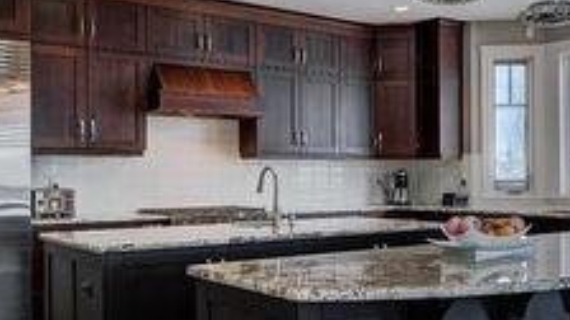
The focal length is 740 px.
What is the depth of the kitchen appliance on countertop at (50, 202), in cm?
545.7
